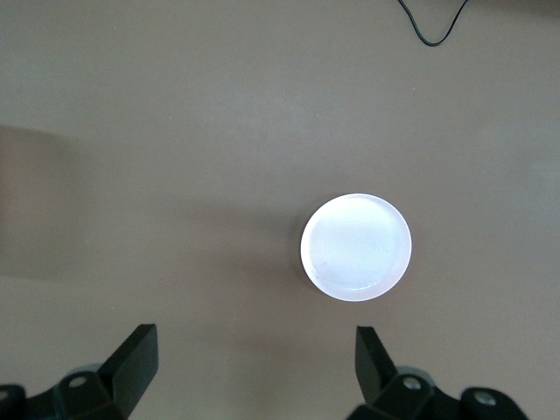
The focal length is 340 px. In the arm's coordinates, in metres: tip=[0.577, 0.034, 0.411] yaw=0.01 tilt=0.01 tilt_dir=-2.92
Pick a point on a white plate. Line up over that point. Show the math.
White plate: pixel (356, 242)
Spot straight below the gripper: (277, 217)
Offset right in the picture ≈ 0.134 m
Offset up in the picture ≈ -0.044 m
Picture right, in the arm's axes = (cos(yaw), sin(yaw)) = (cos(0.01), sin(0.01)) = (1.000, 0.010)
Picture up, in the arm's axes = (-sin(yaw), cos(yaw)) = (-0.010, 1.000)
Move = offset right * picture right + offset up * picture up = 0.134 * (1.000, 0.010) + (-0.044) * (-0.010, 1.000) = (0.134, -0.043) m
New position = tip + move = (0.577, 0.034) + (0.134, -0.043) = (0.711, -0.009) m
Length of the move = sqrt(0.134^2 + (-0.043)^2) = 0.141 m
Lined up to begin with (within 0.02 m)? 0.141 >= 0.02, so no
